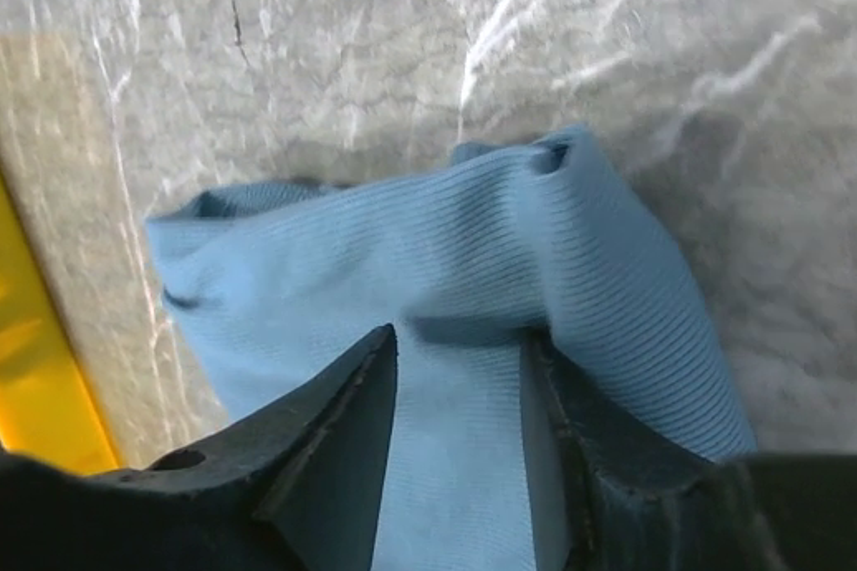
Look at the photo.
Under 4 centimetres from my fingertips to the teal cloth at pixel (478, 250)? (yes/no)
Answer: Yes.
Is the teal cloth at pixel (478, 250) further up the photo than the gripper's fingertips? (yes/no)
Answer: Yes.
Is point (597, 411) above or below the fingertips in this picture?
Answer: Below.
